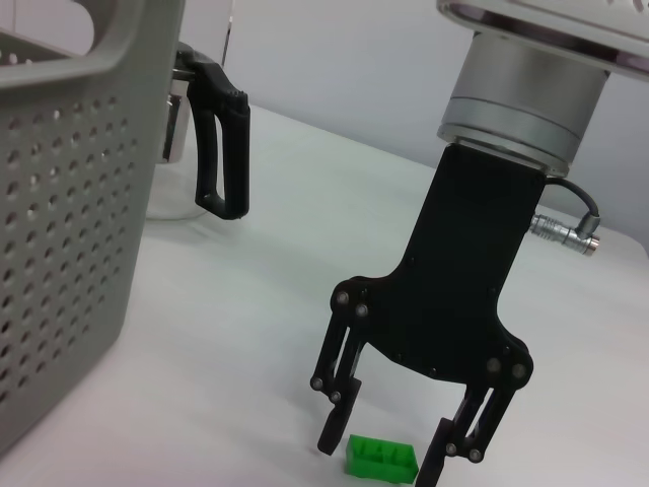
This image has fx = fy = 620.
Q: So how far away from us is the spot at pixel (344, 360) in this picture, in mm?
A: The camera is 270 millimetres from the spot at pixel (344, 360).
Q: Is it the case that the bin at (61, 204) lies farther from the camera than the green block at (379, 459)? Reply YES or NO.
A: NO
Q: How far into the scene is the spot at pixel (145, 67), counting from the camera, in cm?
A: I'd estimate 24.0 centimetres.
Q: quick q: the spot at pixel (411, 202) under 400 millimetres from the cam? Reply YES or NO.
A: NO
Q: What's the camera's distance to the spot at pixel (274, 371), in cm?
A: It's roughly 34.3 centimetres from the lens.
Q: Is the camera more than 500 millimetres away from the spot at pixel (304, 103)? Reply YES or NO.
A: YES
